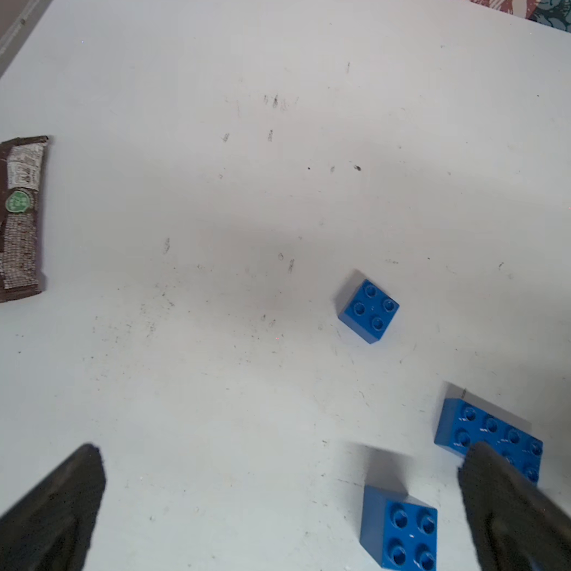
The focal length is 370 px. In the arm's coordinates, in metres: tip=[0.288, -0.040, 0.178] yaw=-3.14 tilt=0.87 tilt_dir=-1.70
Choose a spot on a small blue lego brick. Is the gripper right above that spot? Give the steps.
Small blue lego brick: pixel (368, 312)
Where the gripper would land: (243, 431)
Offset right in the image ~ 0.088 m
Offset up in the image ~ 0.075 m
Image right, in the arm's axes = (cos(yaw), sin(yaw)) = (cos(-3.14), sin(-3.14)) = (-1.000, -0.002)
Image up, in the arm's axes = (-sin(yaw), cos(yaw)) = (0.002, -1.000)
Move = offset right * image right + offset up * image up = 0.088 * (-1.000, -0.002) + 0.075 * (0.002, -1.000) = (-0.088, -0.075) m
New position = tip + move = (0.288, -0.040) + (-0.088, -0.075) = (0.200, -0.115) m
Distance to move = sqrt((-0.088)**2 + (-0.075)**2) = 0.116 m
Lined up (within 0.02 m)? 0.116 >= 0.02, so no
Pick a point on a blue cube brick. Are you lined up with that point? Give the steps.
Blue cube brick: pixel (466, 424)
Where the gripper would land: (243, 431)
Offset right in the image ~ 0.151 m
Offset up in the image ~ 0.004 m
Image right, in the arm's axes = (cos(yaw), sin(yaw)) = (cos(-3.14), sin(-3.14)) = (-1.000, -0.002)
Image up, in the arm's axes = (-sin(yaw), cos(yaw)) = (0.002, -1.000)
Move = offset right * image right + offset up * image up = 0.151 * (-1.000, -0.002) + 0.004 * (0.002, -1.000) = (-0.151, -0.004) m
New position = tip + move = (0.288, -0.040) + (-0.151, -0.004) = (0.137, -0.044) m
Distance to move = sqrt((-0.151)**2 + (-0.004)**2) = 0.151 m
Lined up (within 0.02 m)? 0.151 >= 0.02, so no
